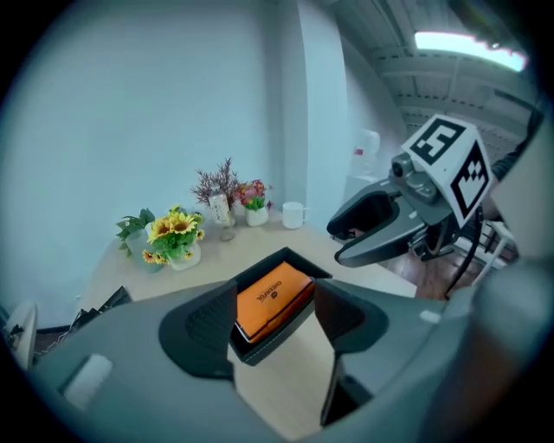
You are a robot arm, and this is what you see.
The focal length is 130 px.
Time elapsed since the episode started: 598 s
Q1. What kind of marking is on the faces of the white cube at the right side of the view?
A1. Black and white square marker patterns

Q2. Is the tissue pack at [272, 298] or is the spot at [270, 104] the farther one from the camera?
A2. spot at [270, 104]

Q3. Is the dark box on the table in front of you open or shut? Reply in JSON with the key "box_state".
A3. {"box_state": "open"}

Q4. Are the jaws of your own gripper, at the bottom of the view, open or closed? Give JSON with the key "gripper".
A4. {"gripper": "open"}

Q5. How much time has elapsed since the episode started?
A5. 598 s

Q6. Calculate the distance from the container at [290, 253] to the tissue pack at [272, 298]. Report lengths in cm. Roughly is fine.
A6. 12

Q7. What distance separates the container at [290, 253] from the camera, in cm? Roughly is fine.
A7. 30

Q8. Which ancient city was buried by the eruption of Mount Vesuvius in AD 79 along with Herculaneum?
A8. Pompeii

